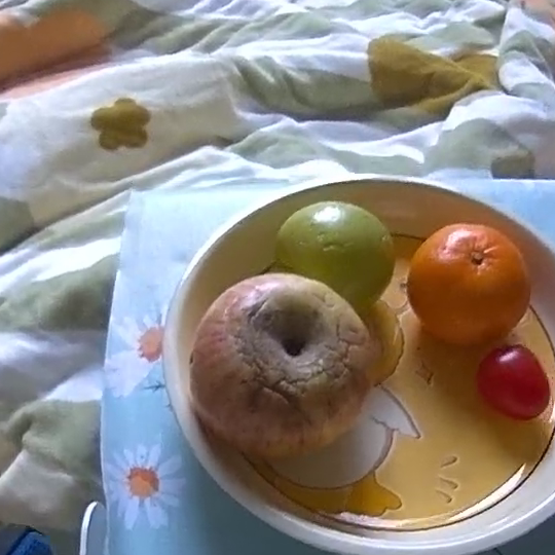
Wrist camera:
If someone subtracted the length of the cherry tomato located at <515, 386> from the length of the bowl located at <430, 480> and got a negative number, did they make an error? Yes.
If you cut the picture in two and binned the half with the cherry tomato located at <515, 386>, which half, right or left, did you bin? Right.
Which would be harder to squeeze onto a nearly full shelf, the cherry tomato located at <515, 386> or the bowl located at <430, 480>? The bowl.
